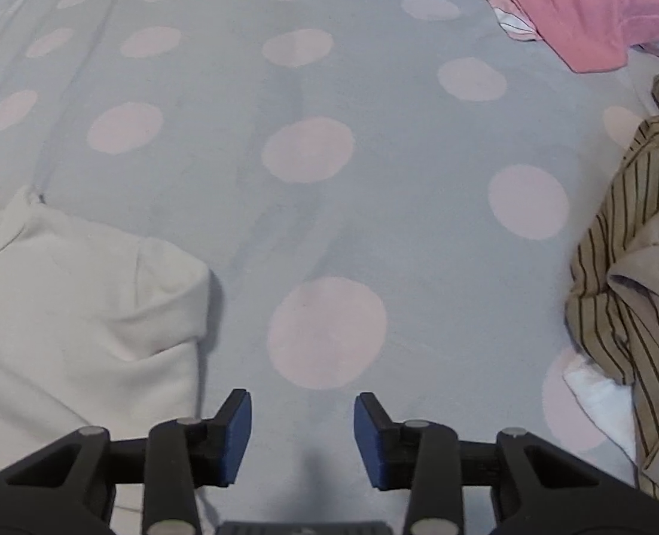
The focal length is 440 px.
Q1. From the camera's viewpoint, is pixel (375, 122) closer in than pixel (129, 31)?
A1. yes

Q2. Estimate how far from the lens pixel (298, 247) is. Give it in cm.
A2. roughly 30.0cm

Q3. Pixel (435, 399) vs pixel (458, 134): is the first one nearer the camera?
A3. yes

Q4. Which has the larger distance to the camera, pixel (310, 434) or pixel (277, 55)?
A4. pixel (277, 55)

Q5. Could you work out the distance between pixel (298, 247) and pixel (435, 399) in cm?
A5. roughly 13.2cm

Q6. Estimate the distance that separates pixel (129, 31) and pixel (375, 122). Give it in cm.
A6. roughly 34.1cm

